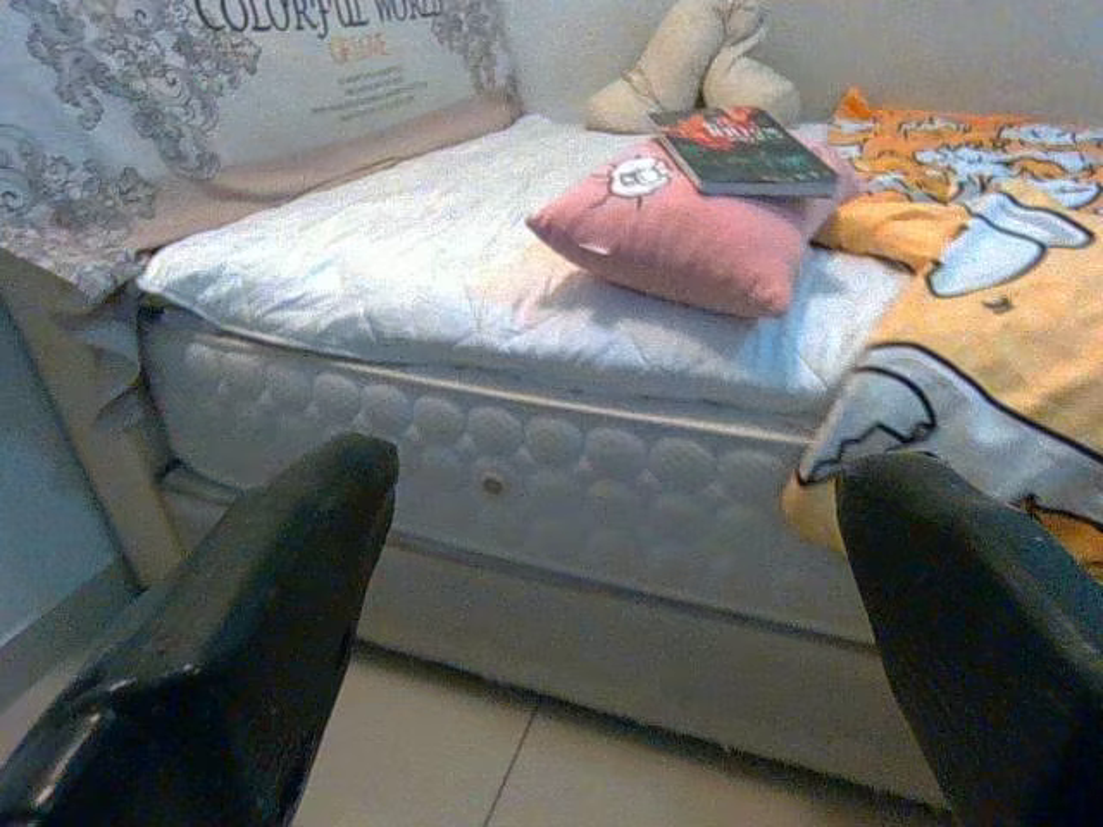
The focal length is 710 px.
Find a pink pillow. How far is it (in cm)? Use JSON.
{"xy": [633, 224], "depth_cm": 67.1}
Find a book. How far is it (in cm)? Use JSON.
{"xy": [733, 150], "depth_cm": 71.8}
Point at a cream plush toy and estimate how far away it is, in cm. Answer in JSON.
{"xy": [702, 42], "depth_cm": 152.6}
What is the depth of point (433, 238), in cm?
93.8
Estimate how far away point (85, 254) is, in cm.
86.3
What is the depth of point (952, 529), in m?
0.076
